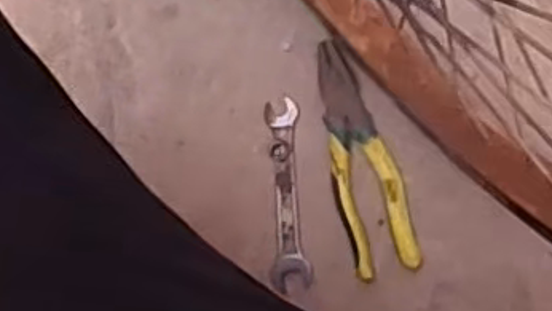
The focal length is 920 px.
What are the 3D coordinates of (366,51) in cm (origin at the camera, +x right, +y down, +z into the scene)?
(7.0, -8.1, 71.2)

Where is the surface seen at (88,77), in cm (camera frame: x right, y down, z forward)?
(-16.2, -6.8, 83.3)

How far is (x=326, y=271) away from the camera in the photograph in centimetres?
76.7

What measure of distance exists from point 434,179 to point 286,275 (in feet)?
0.488

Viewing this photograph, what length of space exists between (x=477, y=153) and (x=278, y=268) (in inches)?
8.59

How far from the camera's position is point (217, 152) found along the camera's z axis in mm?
795

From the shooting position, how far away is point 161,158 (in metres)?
0.807

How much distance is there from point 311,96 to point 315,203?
0.293 feet

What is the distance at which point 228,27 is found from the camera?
31.10 inches

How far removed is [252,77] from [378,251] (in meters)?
0.181

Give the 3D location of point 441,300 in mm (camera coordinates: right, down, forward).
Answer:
(138, 122, 756)

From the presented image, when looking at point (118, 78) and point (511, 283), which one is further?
point (118, 78)

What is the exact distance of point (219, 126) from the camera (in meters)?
0.793

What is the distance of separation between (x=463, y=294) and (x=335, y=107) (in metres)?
0.189

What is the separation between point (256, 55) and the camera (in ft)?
2.563

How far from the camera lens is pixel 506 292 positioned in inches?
29.31

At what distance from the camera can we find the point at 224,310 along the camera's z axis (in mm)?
489

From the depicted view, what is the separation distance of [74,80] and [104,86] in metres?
0.032

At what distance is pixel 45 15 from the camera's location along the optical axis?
84.6 cm

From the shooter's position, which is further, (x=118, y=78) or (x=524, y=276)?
(x=118, y=78)
